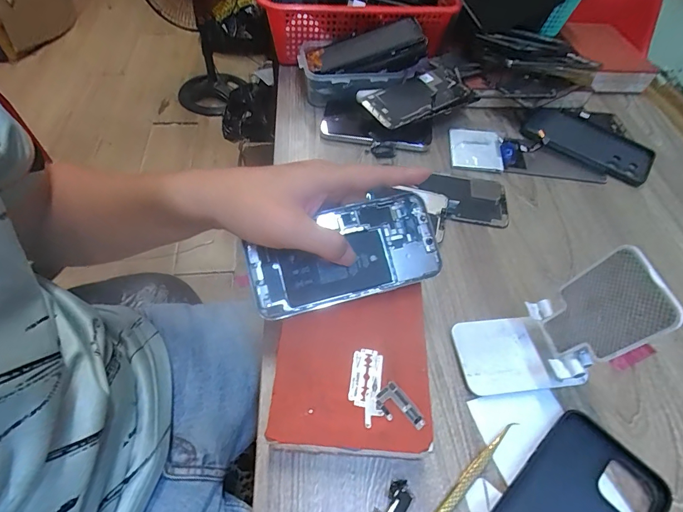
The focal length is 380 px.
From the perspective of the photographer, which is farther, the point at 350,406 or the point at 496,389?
the point at 496,389

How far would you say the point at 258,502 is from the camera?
266 millimetres

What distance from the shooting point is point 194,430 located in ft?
1.359

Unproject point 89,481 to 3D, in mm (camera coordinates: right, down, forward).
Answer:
(-192, 172, 291)

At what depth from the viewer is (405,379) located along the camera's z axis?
0.282m

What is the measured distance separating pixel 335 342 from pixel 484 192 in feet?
0.901

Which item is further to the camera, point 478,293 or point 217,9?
point 217,9

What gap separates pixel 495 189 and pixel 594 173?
14.5cm

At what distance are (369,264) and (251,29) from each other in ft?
6.450

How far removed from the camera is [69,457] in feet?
0.923

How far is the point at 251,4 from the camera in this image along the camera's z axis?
6.197ft

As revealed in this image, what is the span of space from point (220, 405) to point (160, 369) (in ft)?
0.260

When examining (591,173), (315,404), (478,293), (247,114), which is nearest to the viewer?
(315,404)

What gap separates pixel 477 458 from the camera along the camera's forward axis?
29.1 centimetres

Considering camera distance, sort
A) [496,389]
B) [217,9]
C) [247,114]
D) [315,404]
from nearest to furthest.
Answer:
[315,404], [496,389], [247,114], [217,9]

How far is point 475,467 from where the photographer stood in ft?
0.941

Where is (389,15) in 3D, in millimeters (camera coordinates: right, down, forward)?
(67, -333, 527)

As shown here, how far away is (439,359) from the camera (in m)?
0.335

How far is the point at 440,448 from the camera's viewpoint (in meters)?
0.294

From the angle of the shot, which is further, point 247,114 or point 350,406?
point 247,114

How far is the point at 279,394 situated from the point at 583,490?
233 millimetres

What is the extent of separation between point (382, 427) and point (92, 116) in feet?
6.458

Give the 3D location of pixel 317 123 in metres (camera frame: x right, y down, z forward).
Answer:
(-0.033, -0.179, 0.513)
